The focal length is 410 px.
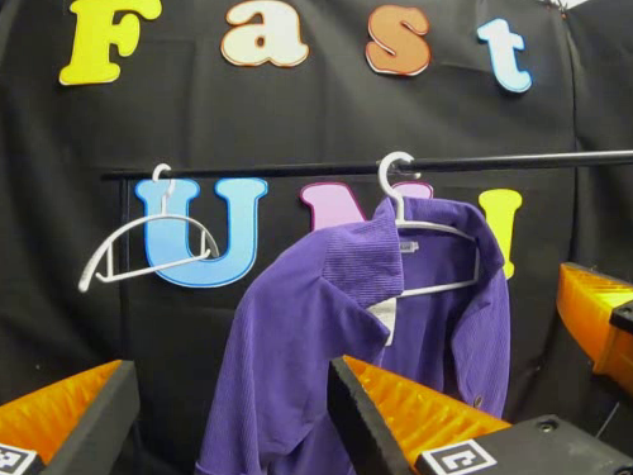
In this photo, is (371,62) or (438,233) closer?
(438,233)

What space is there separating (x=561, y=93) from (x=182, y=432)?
5.465 feet

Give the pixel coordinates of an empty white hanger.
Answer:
(144, 248)

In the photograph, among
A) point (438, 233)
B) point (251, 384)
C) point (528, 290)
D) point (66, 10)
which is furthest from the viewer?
point (528, 290)

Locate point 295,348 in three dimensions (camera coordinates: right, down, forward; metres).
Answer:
(-0.019, 0.147, 0.454)

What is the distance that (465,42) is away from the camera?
1.035m

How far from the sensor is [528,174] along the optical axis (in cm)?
109.2

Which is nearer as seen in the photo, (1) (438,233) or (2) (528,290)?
(1) (438,233)

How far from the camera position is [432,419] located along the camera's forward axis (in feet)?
0.372

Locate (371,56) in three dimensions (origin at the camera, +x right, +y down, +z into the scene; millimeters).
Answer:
(172, -550, 1003)

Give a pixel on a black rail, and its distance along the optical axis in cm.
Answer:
(436, 165), 46.8 cm

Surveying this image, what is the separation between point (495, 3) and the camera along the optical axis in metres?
1.043

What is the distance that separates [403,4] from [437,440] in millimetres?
1253

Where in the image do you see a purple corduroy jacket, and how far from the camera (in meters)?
[312,359], 0.457 meters

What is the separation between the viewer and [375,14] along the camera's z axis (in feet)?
3.261

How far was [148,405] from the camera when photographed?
3.371ft

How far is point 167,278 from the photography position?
0.980 meters

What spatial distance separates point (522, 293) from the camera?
3.747 ft

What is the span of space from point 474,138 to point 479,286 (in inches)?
27.73

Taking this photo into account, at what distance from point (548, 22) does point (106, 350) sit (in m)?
1.862
